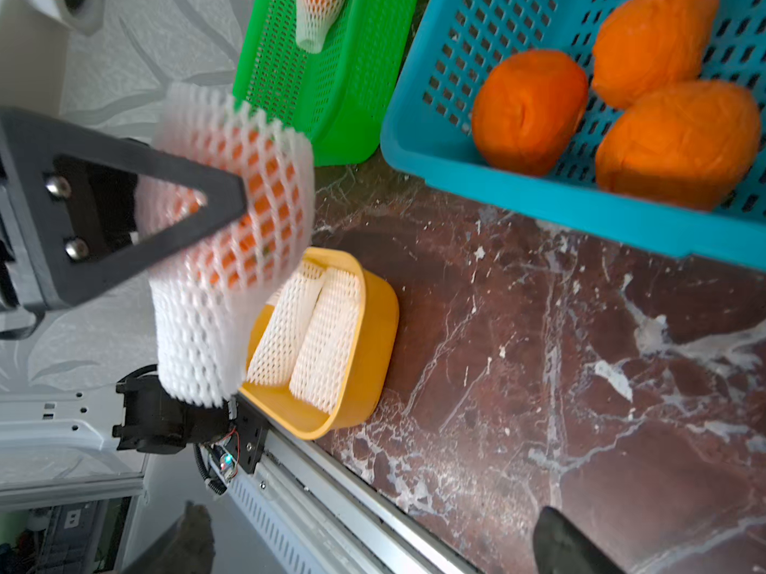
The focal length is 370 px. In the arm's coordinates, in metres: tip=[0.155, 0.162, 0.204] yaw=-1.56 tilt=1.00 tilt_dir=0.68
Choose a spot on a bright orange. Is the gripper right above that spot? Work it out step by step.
Bright orange: at (531, 99)
Spot straight below the gripper: (588, 460)
Gap right in the picture ≈ 0.011 m, ignoring height (the point only appears left of the landing spot because of the viewpoint)
Gap up in the picture ≈ 0.202 m
Picture right, in the arm's axes = (cos(yaw), sin(yaw)) = (cos(-1.56), sin(-1.56)) = (0.011, -1.000)
Picture up, in the arm's axes = (-sin(yaw), cos(yaw)) = (1.000, 0.011)
Move = gap right × picture right + gap up × picture up = 0.011 × (0.011, -1.000) + 0.202 × (1.000, 0.011) = (0.202, -0.009) m
Target = tip + move = (0.155, 0.162) + (0.202, -0.009) = (0.357, 0.153) m
Distance to move = √(0.202² + (-0.009)²) = 0.202 m
Lined up (within 0.02 m)? 0.202 ≥ 0.02, so no
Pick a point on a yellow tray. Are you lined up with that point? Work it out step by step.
Yellow tray: at (295, 414)
Spot straight below the gripper: (588, 460)
Gap right in the picture ≈ -0.242 m
Gap up in the picture ≈ 0.024 m
Picture right, in the arm's axes = (cos(yaw), sin(yaw)) = (cos(-1.56), sin(-1.56)) = (0.011, -1.000)
Picture up, in the arm's axes = (-sin(yaw), cos(yaw)) = (1.000, 0.011)
Move = gap right × picture right + gap up × picture up = -0.242 × (0.011, -1.000) + 0.024 × (1.000, 0.011) = (0.021, 0.242) m
Target = tip + move = (0.155, 0.162) + (0.021, 0.242) = (0.176, 0.404) m
Distance to move = √(0.021² + 0.242²) = 0.243 m
Lined up (within 0.02 m)? 0.243 ≥ 0.02, so no
